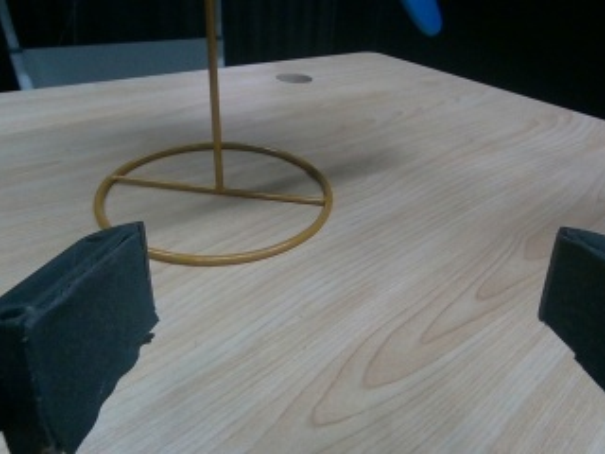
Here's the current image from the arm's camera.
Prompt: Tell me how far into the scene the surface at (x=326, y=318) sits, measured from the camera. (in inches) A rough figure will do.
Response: 8 inches

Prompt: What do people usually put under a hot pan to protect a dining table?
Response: A trivet

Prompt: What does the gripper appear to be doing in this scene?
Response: Approaching a wire stand

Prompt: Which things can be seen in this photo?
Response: A wooden-looking table, a yellowish-brown stand with a ring base, two dark gripper fingers, a grey disc on the tabletop, part of a blue object and a dark background are in view.

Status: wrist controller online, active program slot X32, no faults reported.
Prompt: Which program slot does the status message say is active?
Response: The active program slot is X32.

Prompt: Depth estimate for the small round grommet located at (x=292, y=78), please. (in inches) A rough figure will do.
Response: 22 inches

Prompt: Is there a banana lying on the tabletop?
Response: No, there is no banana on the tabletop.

